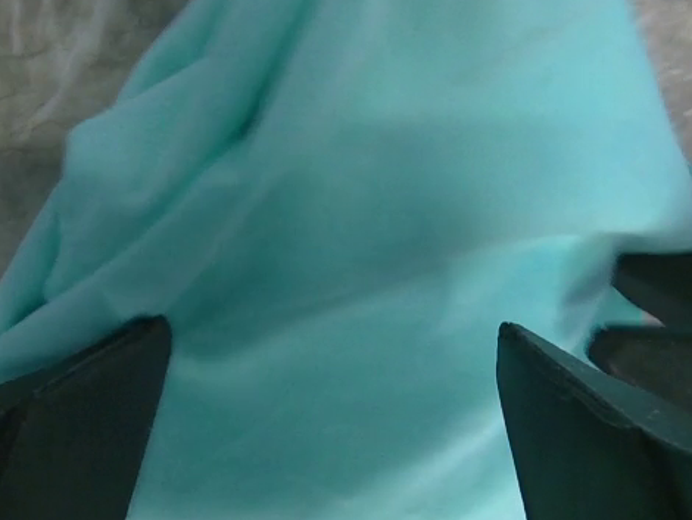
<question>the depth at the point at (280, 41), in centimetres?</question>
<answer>roughly 12.9 centimetres</answer>
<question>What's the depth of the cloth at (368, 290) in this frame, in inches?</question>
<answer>roughly 6.8 inches</answer>
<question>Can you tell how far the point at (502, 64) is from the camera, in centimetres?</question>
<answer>roughly 15.9 centimetres</answer>
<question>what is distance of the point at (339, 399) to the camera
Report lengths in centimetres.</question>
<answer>roughly 18.8 centimetres</answer>
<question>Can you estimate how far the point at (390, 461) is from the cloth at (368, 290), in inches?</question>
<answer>roughly 2.8 inches</answer>
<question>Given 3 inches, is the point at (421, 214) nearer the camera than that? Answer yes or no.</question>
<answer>no</answer>
